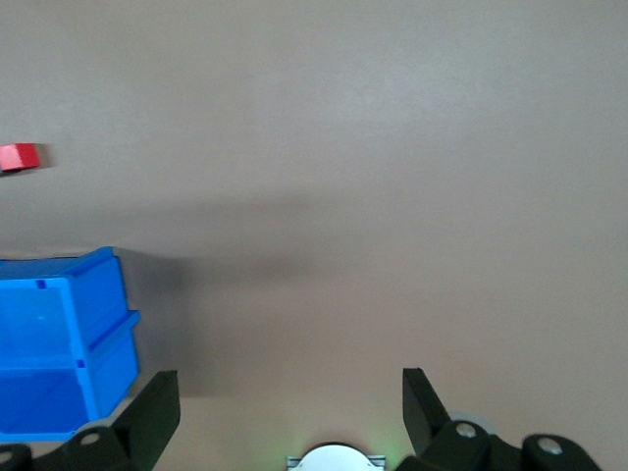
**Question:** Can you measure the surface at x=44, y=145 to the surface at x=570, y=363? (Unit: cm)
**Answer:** 93.6 cm

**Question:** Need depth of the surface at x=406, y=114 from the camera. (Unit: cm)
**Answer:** 55.4 cm

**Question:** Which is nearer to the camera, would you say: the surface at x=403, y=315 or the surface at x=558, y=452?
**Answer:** the surface at x=558, y=452

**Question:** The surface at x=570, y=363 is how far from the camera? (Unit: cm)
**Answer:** 64.3 cm

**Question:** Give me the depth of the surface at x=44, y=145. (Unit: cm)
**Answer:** 59.2 cm

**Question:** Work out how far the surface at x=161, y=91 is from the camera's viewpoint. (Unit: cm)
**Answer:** 56.2 cm

